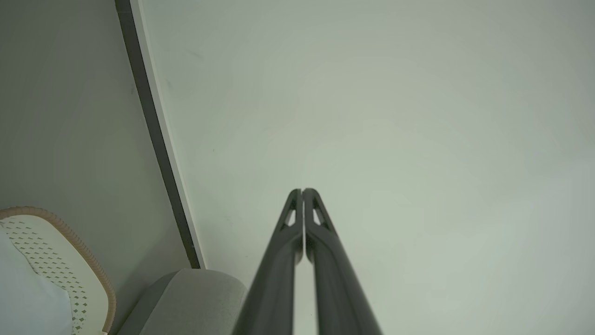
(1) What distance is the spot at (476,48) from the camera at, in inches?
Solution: It's about 23.0 inches away.
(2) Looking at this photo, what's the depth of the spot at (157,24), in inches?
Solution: Estimated at 22.8 inches.
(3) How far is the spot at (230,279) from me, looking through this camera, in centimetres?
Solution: Depth: 70.6 centimetres.
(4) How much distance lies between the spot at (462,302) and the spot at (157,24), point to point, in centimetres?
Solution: Roughly 161.0 centimetres in a straight line.
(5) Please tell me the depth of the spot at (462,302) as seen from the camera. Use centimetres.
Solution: The camera is 105.5 centimetres from the spot at (462,302).
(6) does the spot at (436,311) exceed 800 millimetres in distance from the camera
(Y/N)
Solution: Y
